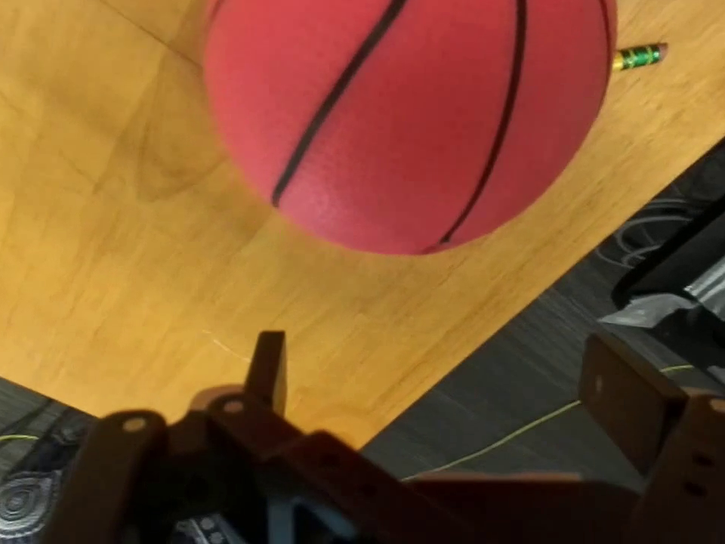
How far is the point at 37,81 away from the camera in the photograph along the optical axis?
0.23 meters

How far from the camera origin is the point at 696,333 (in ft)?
1.53

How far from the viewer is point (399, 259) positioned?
0.934 feet

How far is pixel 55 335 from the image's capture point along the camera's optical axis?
0.992ft

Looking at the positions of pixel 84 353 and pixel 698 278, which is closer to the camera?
pixel 84 353

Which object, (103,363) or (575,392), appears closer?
(103,363)

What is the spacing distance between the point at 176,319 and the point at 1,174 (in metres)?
0.11

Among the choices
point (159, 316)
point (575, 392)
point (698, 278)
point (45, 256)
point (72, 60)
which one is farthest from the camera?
point (575, 392)

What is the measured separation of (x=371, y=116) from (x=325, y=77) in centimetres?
1.4

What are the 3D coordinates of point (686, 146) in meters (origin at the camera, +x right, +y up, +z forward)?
(0.145, 0.056, 0.259)

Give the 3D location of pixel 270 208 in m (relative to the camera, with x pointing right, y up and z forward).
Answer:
(-0.044, 0.031, 0.265)

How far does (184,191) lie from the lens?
0.844 ft

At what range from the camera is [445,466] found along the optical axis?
5.960ft

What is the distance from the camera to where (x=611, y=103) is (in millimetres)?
246

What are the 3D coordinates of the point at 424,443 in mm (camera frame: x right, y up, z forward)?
(194, -542, 1755)

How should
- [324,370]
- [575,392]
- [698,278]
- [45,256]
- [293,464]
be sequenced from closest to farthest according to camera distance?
1. [293,464]
2. [45,256]
3. [324,370]
4. [698,278]
5. [575,392]

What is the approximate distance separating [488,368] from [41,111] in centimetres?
147.3

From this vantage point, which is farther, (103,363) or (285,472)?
(103,363)

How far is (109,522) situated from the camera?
81 millimetres

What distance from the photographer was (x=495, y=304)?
30.3 centimetres

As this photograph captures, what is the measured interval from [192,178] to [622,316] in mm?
359

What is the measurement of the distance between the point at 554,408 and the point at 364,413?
1.47 metres

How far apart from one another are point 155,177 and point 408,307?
0.14m
